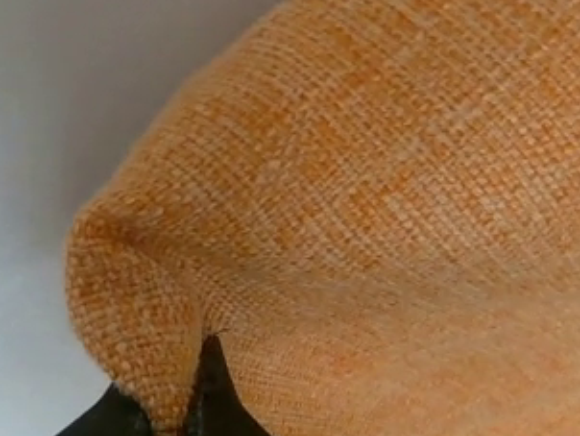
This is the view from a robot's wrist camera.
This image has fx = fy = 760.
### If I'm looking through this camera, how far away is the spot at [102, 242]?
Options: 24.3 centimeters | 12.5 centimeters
12.5 centimeters

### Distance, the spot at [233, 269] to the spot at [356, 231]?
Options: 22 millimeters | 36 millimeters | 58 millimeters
22 millimeters

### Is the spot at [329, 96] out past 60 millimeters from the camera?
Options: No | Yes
Yes

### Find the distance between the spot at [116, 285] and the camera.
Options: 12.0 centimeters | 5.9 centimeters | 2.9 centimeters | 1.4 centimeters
12.0 centimeters

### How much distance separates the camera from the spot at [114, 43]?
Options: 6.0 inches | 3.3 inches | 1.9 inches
6.0 inches

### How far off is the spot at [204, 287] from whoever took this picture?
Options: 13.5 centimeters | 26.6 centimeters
13.5 centimeters

